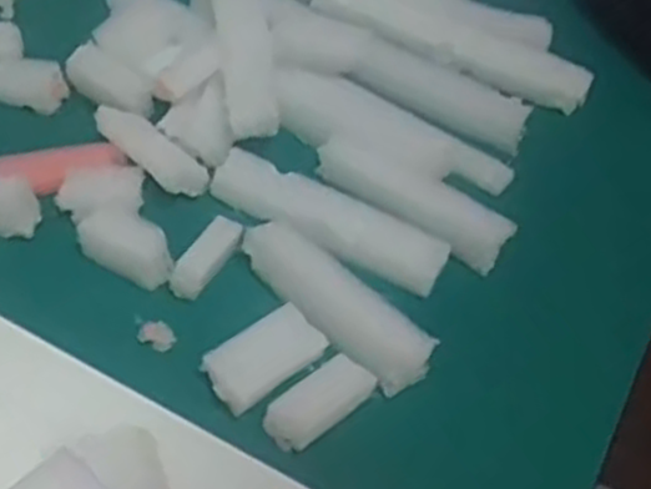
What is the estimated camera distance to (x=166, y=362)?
0.451 m

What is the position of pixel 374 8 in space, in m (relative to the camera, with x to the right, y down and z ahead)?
(0.031, -0.151, 0.624)

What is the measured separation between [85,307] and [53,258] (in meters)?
0.036

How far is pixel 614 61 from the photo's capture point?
25.50 inches

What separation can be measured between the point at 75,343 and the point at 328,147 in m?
0.182

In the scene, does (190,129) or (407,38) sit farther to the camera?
(407,38)

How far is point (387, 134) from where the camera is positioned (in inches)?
22.13

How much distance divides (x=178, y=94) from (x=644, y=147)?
0.902ft

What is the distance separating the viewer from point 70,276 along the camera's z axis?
478mm

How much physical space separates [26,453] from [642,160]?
38.6cm

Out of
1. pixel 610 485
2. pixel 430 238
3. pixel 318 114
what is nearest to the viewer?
pixel 430 238

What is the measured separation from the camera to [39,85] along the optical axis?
0.560 m

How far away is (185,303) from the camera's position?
0.476 metres

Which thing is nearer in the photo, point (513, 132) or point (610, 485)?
point (513, 132)

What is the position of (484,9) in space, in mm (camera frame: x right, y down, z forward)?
(103, -153, 645)

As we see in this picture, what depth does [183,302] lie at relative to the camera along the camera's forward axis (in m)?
0.477

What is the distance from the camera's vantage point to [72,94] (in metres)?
0.564

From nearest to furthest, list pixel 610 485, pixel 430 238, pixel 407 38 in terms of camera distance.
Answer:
pixel 430 238
pixel 407 38
pixel 610 485

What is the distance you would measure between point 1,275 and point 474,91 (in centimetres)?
29.9

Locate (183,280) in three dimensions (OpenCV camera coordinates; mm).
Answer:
(-70, 18, 476)

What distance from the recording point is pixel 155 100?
0.550 m

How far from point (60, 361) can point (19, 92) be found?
198mm

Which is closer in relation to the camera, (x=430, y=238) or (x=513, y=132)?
(x=430, y=238)
